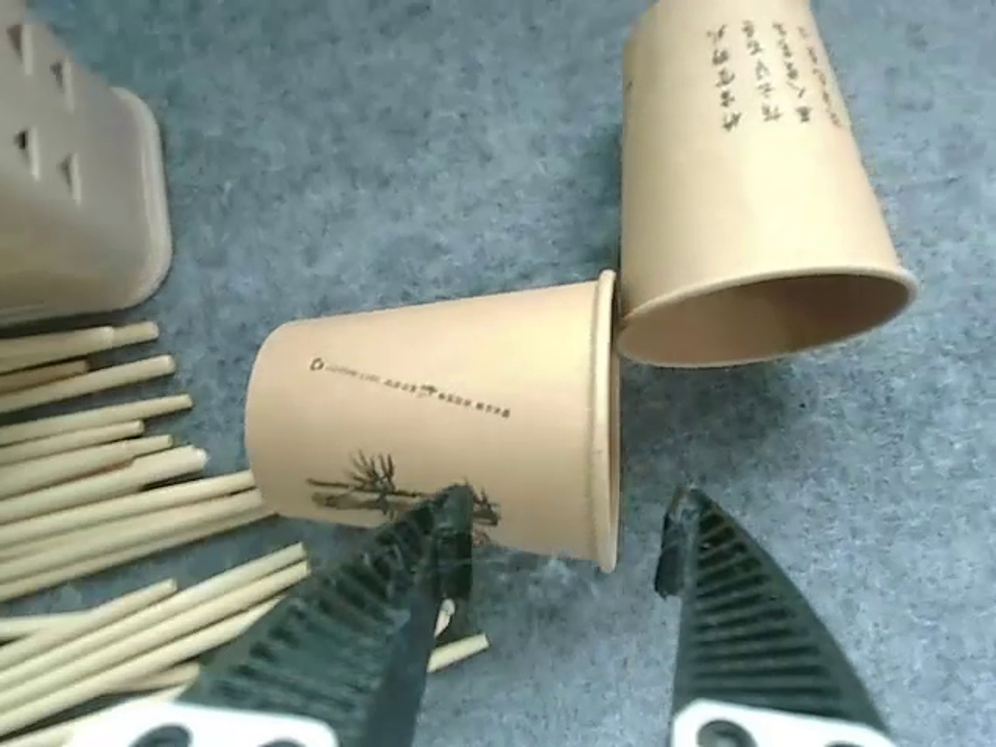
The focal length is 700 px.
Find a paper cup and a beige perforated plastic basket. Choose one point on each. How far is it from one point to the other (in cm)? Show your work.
Paper cup: at (758, 252), depth ≈ 15.0 cm
Beige perforated plastic basket: at (84, 221), depth ≈ 18.6 cm
Gap in the image plane ≈ 16.6 cm
Depth gap = 18.6 − 15.0 = 3.6 cm
Straight-line distance = √(gap in the image plane² + depth gap²) = √(16.6² + 3.6²) = 17.0 cm
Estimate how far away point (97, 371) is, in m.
0.218
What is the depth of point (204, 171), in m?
0.228
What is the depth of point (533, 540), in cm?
16.2
